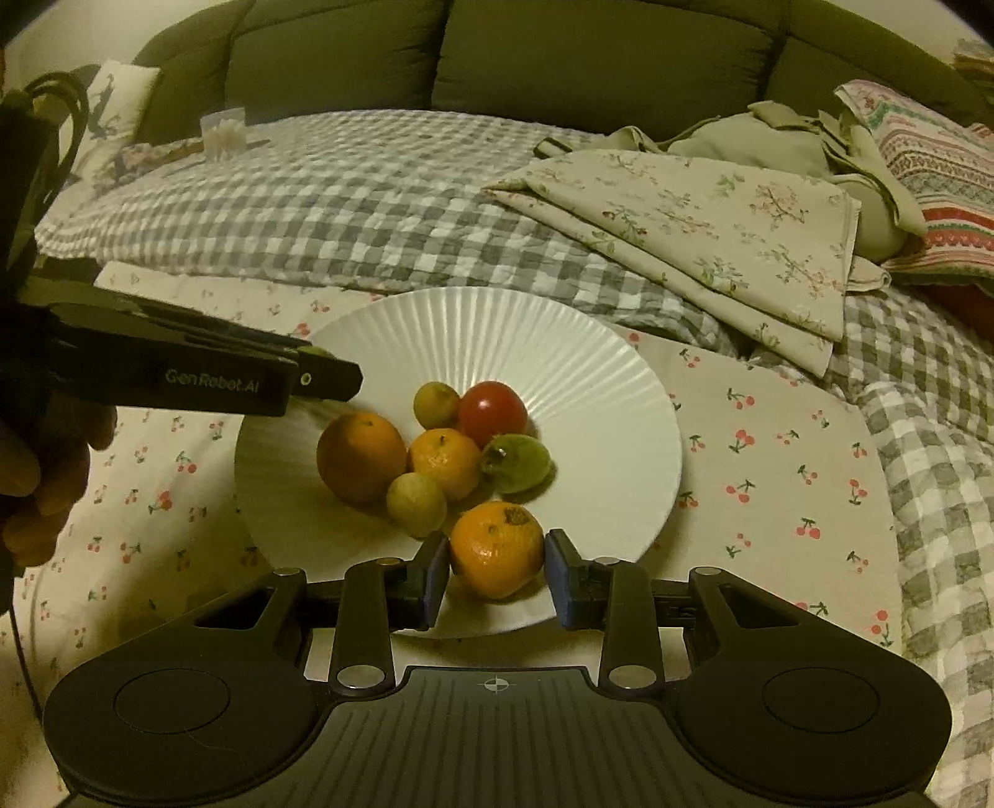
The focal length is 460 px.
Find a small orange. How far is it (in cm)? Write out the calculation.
Location: (495, 542)
Endpoints: (460, 576), (534, 517)
Size in the image = sqrt((534 - 460)**2 + (576 - 517)**2) = 95 px
True size ~ 2.8 cm
Distance from the camera = focal length * true size / size in the image = 460 * 2.8 / 95 = 13.6 cm
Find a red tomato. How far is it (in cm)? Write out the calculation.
Location: (491, 408)
Endpoints: (459, 423), (521, 400)
Size in the image = sqrt((521 - 459)**2 + (423 - 400)**2) = 66 px
True size ~ 3.2 cm
Distance from the camera = focal length * true size / size in the image = 460 * 3.2 / 66 = 22.3 cm
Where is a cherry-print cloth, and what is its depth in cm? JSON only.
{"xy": [781, 500], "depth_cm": 20.7}
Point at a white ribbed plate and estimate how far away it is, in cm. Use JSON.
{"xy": [598, 405], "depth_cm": 23.5}
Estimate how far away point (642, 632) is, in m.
0.068
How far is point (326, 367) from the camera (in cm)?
18.2
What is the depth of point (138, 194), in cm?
43.0
